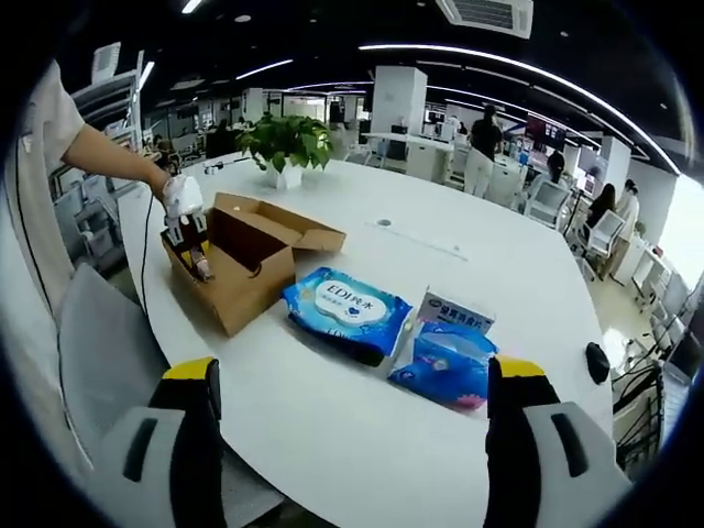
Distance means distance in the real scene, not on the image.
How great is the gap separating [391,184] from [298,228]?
560 millimetres

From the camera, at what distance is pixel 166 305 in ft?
1.094

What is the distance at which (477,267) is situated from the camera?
19.47 inches

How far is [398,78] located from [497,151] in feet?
12.147

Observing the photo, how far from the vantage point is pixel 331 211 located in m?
0.680

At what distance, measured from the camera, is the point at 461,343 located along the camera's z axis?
25.4 centimetres

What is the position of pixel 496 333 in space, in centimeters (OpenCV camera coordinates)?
(25.2, 13.0, 33.8)

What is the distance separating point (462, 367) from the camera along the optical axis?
228 mm

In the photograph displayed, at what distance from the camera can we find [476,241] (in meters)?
0.596

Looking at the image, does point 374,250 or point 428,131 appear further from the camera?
point 428,131

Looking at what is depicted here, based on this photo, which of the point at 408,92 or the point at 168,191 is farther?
the point at 408,92

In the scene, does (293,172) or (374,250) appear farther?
(293,172)

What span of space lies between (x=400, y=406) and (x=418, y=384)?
0.119 ft

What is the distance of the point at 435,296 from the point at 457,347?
3.61 inches

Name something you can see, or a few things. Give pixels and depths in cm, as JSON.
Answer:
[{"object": "blue soft pack", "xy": [446, 369], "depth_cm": 23.4}, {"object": "shoe box", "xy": [249, 281], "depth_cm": 30.4}, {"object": "blue-and-white soft wipes pack", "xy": [345, 308], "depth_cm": 32.0}, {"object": "small white-and-blue carton", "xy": [453, 314], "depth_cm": 31.7}, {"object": "white round tabletop", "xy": [363, 429], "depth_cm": 21.9}, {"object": "potted plant", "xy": [284, 143], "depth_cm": 70.5}]

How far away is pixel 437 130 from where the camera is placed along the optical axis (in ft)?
15.226

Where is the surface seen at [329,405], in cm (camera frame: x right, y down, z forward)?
(-2.9, 17.8, 24.3)

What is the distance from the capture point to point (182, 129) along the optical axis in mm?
4256
